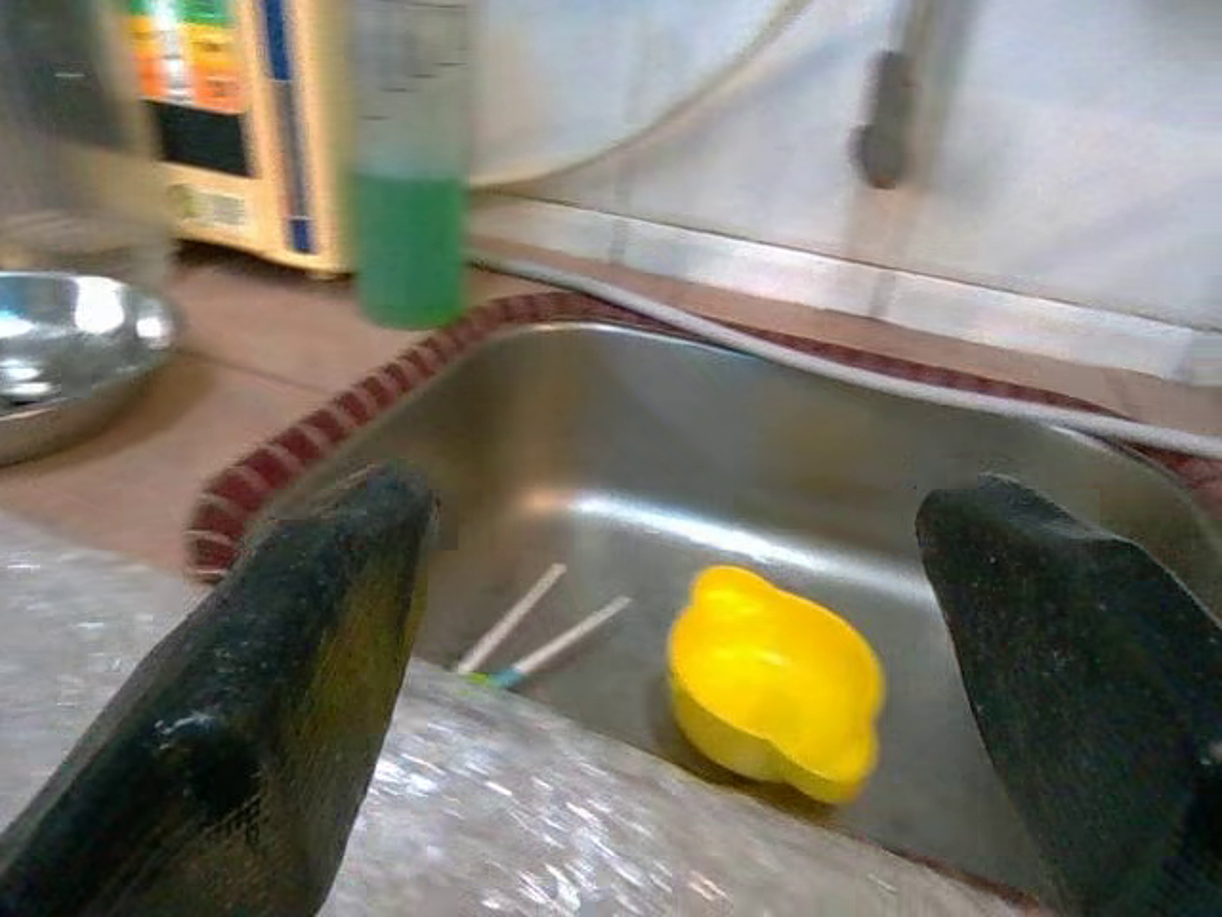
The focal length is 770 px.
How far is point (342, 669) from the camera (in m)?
0.070
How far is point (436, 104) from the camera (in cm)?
37.6
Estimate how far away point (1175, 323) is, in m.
0.476
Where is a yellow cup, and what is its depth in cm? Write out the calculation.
Position in the image: (776, 679)
Edge pixels: (669, 635), (879, 740)
Apparent span = √((879 - 669)² + (740 - 635)²) = 235 px
Real span ≈ 11.1 cm
Depth = focal length × real span / apparent span = 770 × 11.1 / 235 = 36.4 cm
